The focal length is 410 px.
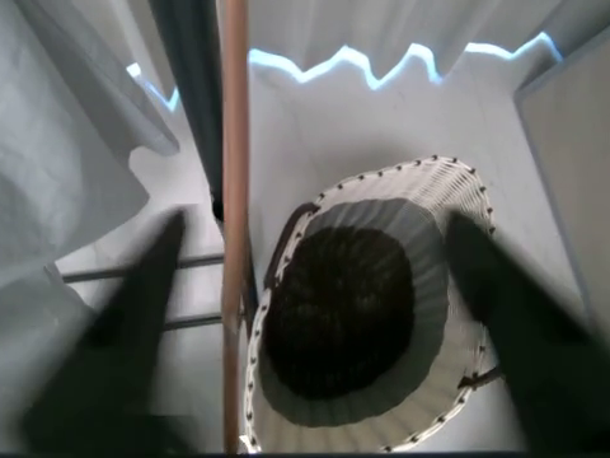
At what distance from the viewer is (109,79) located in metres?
0.471

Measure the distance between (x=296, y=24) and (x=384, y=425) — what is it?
86.1cm

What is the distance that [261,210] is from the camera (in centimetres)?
107.0

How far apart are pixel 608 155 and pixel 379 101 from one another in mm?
586

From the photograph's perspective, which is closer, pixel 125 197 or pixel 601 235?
pixel 125 197

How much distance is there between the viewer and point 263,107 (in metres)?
1.125

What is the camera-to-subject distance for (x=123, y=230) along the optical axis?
101.1 centimetres

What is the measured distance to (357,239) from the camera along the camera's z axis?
3.228 feet

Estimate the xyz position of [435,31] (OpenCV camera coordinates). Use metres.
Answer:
(0.335, -0.513, 1.070)

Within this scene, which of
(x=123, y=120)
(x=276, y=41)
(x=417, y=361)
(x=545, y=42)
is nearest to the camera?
(x=123, y=120)

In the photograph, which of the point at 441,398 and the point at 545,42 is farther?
the point at 545,42

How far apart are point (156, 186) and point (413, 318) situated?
2.320 ft

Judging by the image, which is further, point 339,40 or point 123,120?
point 339,40

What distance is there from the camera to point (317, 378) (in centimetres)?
94.7

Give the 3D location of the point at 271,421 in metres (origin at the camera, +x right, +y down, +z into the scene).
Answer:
(-0.055, 0.308, 0.652)

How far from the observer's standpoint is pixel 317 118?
1.139 metres

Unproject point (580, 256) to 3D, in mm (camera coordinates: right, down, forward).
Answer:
(734, 73, 1122)

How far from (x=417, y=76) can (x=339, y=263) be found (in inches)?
23.98

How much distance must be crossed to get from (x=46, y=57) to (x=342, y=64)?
37.05 inches

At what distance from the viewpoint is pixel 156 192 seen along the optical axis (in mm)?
1044

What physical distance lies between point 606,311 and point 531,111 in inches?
22.99

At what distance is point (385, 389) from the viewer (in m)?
0.770

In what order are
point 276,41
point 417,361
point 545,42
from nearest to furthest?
point 417,361 < point 276,41 < point 545,42
